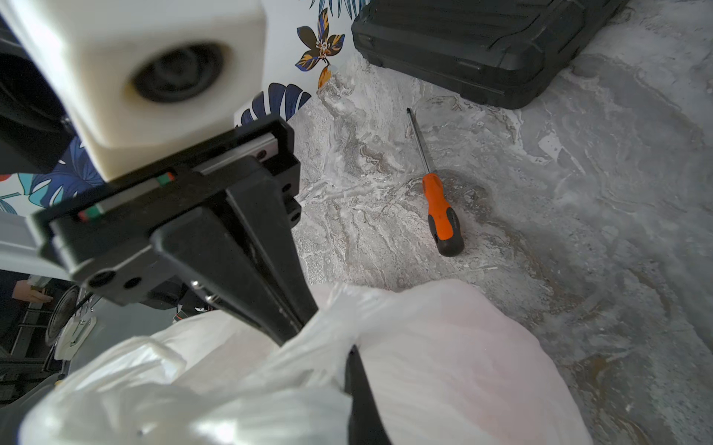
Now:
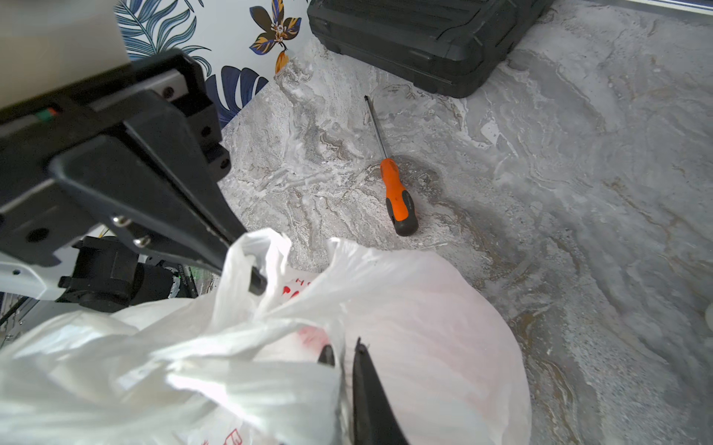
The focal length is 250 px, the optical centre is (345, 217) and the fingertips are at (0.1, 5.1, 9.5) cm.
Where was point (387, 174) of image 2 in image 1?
[430, 190]
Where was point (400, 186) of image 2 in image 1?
[444, 203]
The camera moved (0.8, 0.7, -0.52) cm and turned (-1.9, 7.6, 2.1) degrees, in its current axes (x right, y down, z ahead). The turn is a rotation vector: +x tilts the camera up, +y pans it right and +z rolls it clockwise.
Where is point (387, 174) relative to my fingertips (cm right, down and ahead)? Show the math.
In image 1: (430, 190)
Lens distortion: small
Corrected for the turn = (430, 190) rotated by (1.9, -7.6, -2.1) degrees = (394, 180)
Disparity in x = 394 - 387 = 7 px, too small to triangulate
Depth by eye: about 33.6 cm
Right of the camera: about 5.6 cm
Down from the camera: about -5.4 cm
Offset = (right, down, depth) - fingertips = (5.6, -5.4, 33.6) - (0.1, 5.1, 9.5) = (5.5, -10.5, 24.1) cm
Between the fingers? no
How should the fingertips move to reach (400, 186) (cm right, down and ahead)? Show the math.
In image 1: (444, 203)
Lens distortion: small
Corrected for the turn = (444, 203) rotated by (1.9, -7.6, -2.1) degrees = (407, 193)
Disparity in x = 407 - 400 = 7 px, too small to triangulate
Depth by eye: about 32.1 cm
Right of the camera: about 7.0 cm
Down from the camera: about -3.8 cm
Offset = (right, down, depth) - fingertips = (7.0, -3.8, 32.1) - (0.1, 5.1, 9.5) = (6.9, -8.9, 22.6) cm
Between the fingers? no
